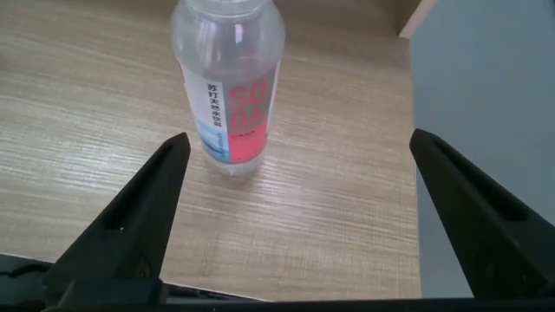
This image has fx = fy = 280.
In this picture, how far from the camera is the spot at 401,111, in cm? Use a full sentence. The spot at 401,111 lies at roughly 33.4cm from the camera.
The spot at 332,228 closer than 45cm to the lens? yes
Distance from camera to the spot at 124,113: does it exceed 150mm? yes
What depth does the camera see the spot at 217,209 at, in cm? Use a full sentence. In this image, the depth of the spot at 217,209 is roughly 27.0cm.
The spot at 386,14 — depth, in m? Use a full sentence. The range from the camera to the spot at 386,14 is 0.390m.
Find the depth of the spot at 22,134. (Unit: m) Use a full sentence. From the lens, the spot at 22,134 is about 0.272m away.
